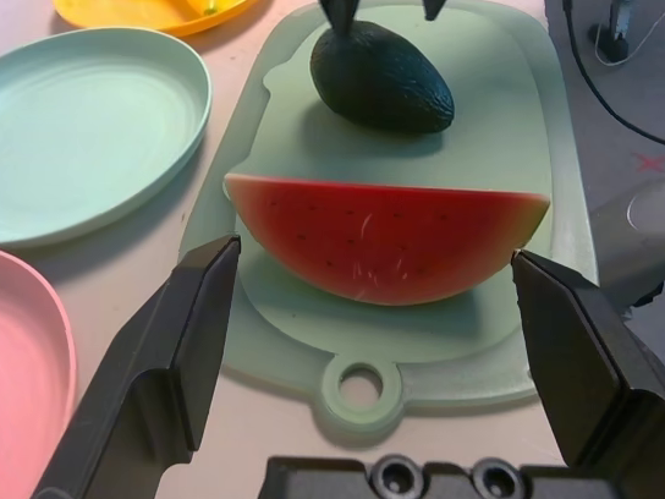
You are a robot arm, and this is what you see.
depth from camera for pixel [417, 148]
Use mm. No need to be exact. Format: JSON
=> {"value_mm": 276}
Give the depth of pixel [586, 417] relative to the camera. Use mm. No need to be exact. Format: JSON
=> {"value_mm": 88}
Camera-to-pixel [330, 384] range (mm)? No need to be exact. Format: JSON
=> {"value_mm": 195}
